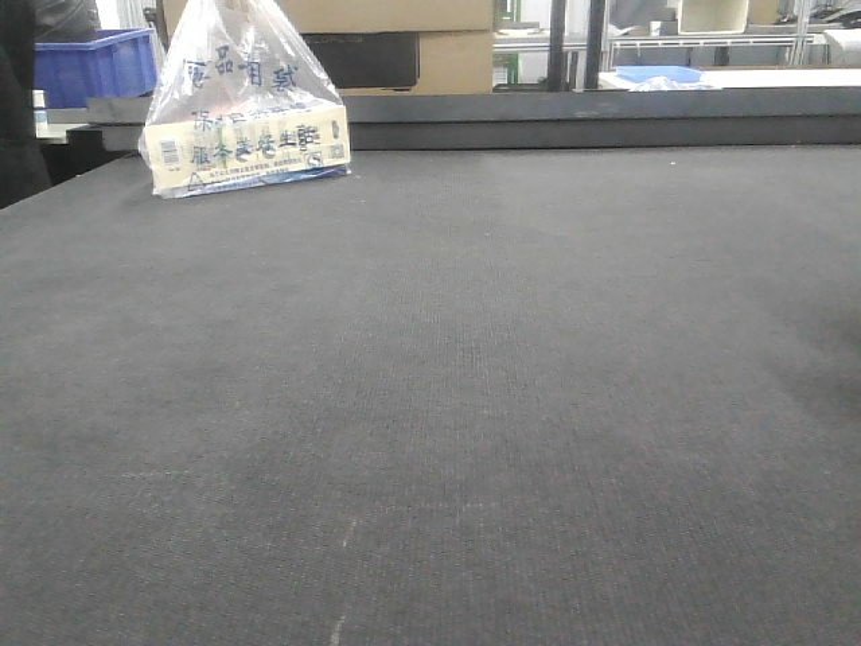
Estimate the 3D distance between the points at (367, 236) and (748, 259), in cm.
33.3
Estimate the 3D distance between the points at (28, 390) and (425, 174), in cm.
57.5
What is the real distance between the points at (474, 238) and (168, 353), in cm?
30.4
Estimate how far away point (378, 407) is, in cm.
35.0
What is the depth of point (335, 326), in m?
0.443
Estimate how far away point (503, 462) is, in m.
0.306
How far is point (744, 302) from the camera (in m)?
0.472
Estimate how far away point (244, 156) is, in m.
0.793
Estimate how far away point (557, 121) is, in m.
0.965
